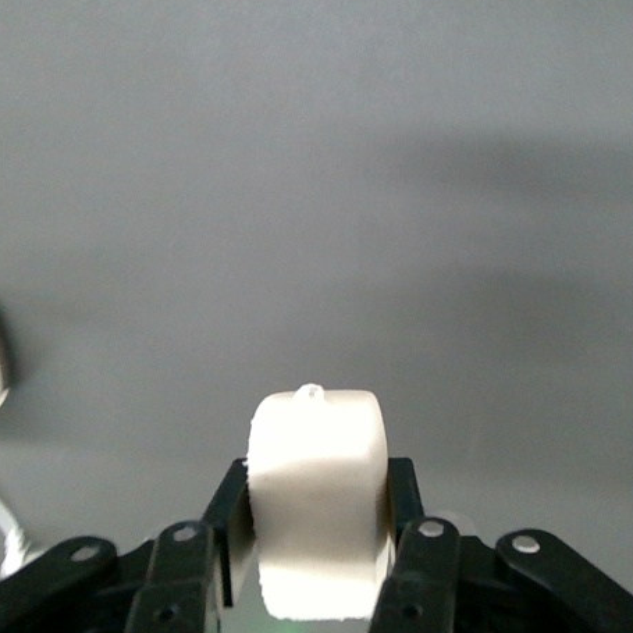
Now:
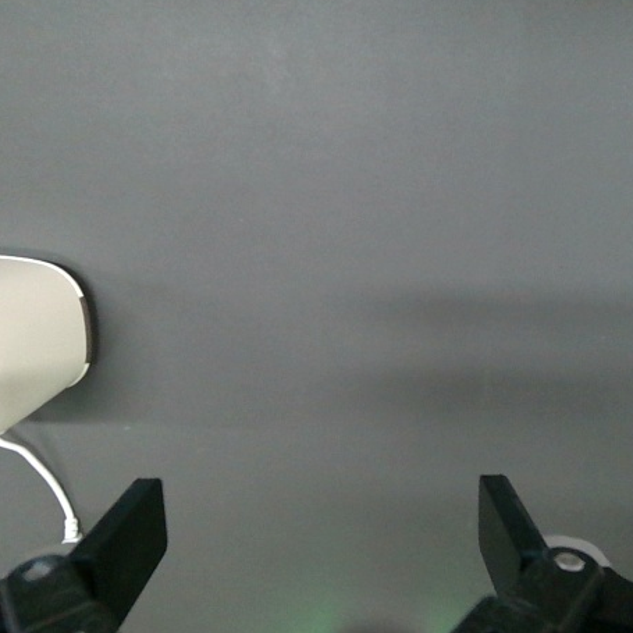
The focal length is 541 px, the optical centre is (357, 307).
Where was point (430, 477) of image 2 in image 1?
hidden
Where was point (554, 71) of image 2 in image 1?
[607, 59]
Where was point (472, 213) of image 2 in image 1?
[472, 248]
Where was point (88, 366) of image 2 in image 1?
[7, 392]
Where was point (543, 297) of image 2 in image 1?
[555, 352]
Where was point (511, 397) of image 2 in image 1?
[504, 456]
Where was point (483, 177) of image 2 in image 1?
[490, 202]
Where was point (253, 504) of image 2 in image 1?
hidden
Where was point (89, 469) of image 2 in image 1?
[27, 489]
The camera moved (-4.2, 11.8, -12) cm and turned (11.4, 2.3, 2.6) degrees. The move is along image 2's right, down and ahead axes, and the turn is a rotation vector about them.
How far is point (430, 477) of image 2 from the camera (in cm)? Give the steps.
Same point in image 1: hidden, so can't triangulate
Depth ≈ 57.5 cm
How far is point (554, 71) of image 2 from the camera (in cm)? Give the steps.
Same point in image 1: (607, 59)
Lens distortion: small
Without the rotation = (607, 59) rotated by (-11.4, -2.3, -2.6) degrees = (557, 173)
Disparity in y = 173 - 71 = 102 px
Pixels from centre = 173 - 307 = -134 px
Depth = (focal length × move down - pixels from centre × move ahead) / disparity = (541 × 11.8 - (-134) × (-12)) / 102 = (6383.8 - 1608) / 102 = 4775.8 / 102 = 46.8 cm
